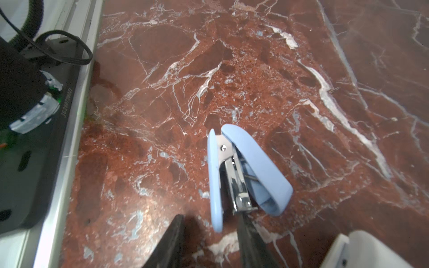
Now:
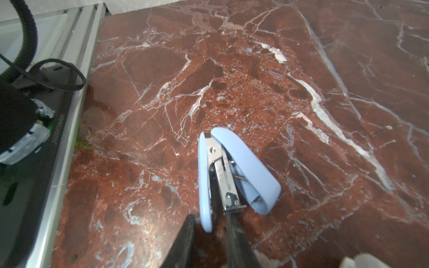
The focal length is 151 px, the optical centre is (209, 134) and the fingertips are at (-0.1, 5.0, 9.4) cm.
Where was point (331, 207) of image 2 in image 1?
[330, 190]
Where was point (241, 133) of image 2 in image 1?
[248, 116]
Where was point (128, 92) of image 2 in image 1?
[135, 70]
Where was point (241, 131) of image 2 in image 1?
[248, 115]
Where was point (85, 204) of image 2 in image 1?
[96, 175]
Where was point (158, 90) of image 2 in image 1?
[166, 70]
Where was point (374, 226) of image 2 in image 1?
[370, 209]
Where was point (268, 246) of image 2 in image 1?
[269, 221]
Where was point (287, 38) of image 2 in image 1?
[300, 24]
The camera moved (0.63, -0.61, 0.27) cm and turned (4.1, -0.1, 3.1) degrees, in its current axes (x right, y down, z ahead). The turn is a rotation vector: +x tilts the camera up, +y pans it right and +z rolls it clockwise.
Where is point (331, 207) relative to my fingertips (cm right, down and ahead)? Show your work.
Same point in image 1: (330, 190)
Lens distortion: small
With the camera's turn undone = (330, 190) rotated by (-4.1, 0.1, -3.1) degrees = (337, 196)
Parallax in y = 196 - 207 = -11 px
Pixels from centre = 196 - 134 = 62 px
Depth = (focal length * move down - pixels from centre * move ahead) / parallax = (151 * (-0.61) - 62 * 0.27) / (-11) = (-92.11 - 16.74) / (-11) = -108.85 / (-11) = 9.9 cm
Right of the camera: about 8.0 cm
Down from the camera: about 4.5 cm
Offset = (right, down, depth) - fingertips = (8.0, 4.5, 9.9) - (-0.1, 5.0, 9.4) = (8.1, -0.5, 0.5) cm
If I closed now, would that point be between the fingertips? no
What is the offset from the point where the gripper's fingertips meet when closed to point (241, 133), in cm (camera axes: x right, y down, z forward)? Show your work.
Same point in image 1: (248, 116)
Lens distortion: small
With the camera's turn undone = (248, 116) rotated by (-4.1, 0.1, -3.1) degrees = (247, 125)
Parallax in y = 125 - 133 = -8 px, too small to triangulate
Depth by eye: about 13.5 cm
Right of the camera = (x - centre x) * depth / focal length = (241 - 209) * 13.5 / 151 = 2.9 cm
Down from the camera = (y - centre y) * depth / focal length = (133 - 134) * 13.5 / 151 = -0.1 cm
Offset = (right, down, depth) - fingertips = (2.9, -0.1, 13.5) - (-0.1, 5.0, 9.4) = (3.0, -5.1, 4.1) cm
If I closed now, would that point be between the fingertips? no
